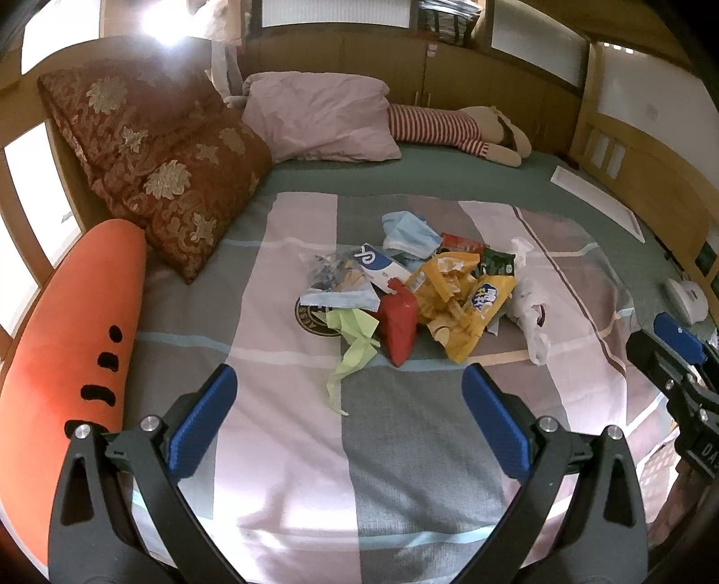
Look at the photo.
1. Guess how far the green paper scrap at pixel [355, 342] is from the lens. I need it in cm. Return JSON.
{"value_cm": 27.4}
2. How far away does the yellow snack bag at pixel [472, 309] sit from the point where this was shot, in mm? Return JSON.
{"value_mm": 258}
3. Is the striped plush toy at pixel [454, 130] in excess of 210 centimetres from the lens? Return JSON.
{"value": false}
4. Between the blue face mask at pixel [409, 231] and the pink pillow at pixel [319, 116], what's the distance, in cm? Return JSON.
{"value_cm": 57.0}
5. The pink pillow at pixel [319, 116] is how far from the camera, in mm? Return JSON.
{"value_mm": 695}
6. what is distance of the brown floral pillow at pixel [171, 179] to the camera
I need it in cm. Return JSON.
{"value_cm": 33.7}
